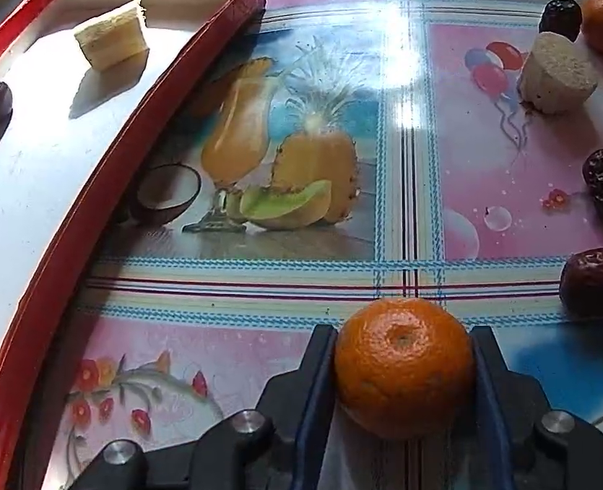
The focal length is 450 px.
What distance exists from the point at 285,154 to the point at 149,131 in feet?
0.180

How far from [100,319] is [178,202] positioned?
0.053 metres

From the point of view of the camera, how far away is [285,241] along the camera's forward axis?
0.149m

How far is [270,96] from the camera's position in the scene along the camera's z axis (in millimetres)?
182

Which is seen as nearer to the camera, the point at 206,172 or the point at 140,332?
the point at 140,332

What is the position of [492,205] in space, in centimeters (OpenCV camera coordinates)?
(6.4, -1.3, 13.9)

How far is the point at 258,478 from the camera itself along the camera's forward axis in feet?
0.233

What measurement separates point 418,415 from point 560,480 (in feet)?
0.126

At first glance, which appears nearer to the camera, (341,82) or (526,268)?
(526,268)

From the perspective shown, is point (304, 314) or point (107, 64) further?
point (107, 64)

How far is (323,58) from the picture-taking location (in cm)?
18.8

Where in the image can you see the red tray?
(47, 240)

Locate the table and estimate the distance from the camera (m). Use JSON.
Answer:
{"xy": [409, 137], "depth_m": 0.159}

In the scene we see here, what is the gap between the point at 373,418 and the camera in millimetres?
98

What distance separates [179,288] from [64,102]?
0.141m

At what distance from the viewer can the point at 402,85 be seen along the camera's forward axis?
0.563ft

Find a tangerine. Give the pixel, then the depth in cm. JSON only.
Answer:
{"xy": [404, 366], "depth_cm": 9.5}

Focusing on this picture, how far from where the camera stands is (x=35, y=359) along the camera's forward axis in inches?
5.13

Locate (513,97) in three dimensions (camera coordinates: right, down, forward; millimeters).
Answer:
(84, -61, 159)

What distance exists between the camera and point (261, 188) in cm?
16.1
